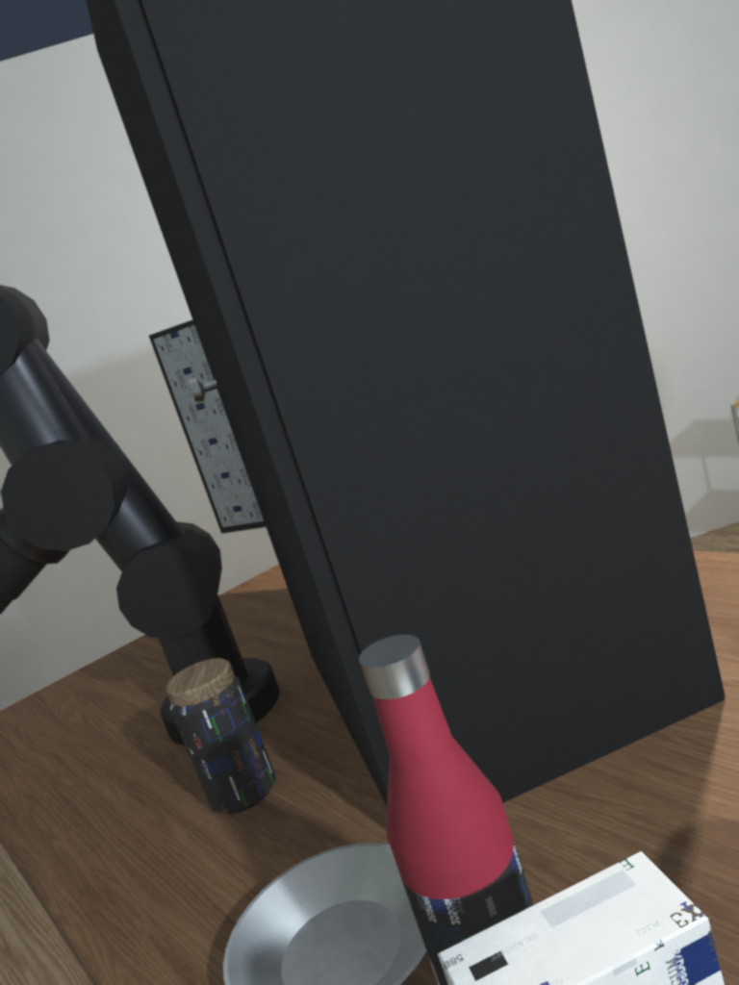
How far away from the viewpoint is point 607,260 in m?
0.55

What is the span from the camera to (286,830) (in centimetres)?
64.3

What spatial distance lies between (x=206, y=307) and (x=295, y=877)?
16.85 inches

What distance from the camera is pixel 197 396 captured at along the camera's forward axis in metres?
0.83

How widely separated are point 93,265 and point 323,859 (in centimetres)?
272.5

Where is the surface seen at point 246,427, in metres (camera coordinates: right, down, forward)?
(-0.101, -0.053, 0.637)

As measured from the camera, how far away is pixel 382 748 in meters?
0.57

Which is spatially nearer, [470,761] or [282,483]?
[470,761]

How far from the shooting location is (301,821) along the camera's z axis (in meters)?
0.65

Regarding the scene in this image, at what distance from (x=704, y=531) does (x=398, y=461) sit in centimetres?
314.6

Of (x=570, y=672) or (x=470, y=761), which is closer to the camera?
(x=470, y=761)

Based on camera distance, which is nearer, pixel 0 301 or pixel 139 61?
pixel 139 61

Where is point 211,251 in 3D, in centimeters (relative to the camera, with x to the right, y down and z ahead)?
(-9.9, -15.1, 48.5)

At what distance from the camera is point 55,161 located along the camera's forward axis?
2767 millimetres

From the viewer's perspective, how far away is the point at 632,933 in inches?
10.34

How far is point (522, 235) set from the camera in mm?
529

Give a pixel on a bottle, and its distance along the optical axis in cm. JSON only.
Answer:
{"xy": [440, 809], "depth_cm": 36.0}

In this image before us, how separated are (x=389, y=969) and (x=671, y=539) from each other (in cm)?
35.9
